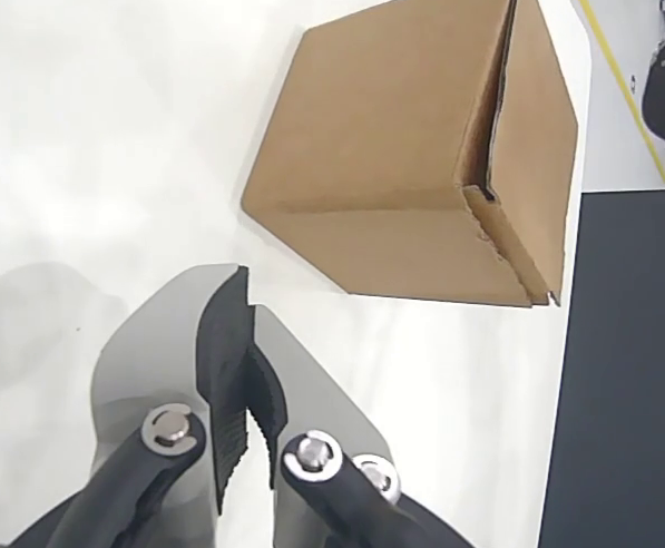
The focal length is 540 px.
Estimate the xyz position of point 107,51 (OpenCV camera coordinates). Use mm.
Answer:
(-62, -62, 144)

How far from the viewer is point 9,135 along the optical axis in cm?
12.2

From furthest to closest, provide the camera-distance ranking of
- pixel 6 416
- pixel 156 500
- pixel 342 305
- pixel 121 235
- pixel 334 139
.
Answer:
pixel 342 305, pixel 334 139, pixel 121 235, pixel 6 416, pixel 156 500

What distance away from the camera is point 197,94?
0.565 ft

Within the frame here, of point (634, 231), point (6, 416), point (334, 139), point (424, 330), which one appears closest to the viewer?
point (6, 416)

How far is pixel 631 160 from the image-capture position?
180.66 inches

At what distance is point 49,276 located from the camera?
13.1 centimetres

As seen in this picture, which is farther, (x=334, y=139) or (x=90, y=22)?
(x=334, y=139)

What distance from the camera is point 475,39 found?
0.17m

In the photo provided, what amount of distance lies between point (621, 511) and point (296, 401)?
1113 mm

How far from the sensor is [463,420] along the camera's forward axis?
0.37m

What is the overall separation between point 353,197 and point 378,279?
6.2 cm

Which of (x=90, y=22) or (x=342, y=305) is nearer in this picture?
(x=90, y=22)

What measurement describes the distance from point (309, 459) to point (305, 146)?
4.83 inches

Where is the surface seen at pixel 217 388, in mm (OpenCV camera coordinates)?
(-20, 20, 93)

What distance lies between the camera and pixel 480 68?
0.16 metres

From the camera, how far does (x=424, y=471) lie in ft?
1.07

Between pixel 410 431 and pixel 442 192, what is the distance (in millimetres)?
197

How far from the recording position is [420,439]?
0.32 metres

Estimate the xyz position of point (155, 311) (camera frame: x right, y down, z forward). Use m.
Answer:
(-0.029, 0.006, 0.085)

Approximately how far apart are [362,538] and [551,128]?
0.17m

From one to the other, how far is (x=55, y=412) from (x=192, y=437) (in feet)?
0.27

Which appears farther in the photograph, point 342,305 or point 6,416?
point 342,305
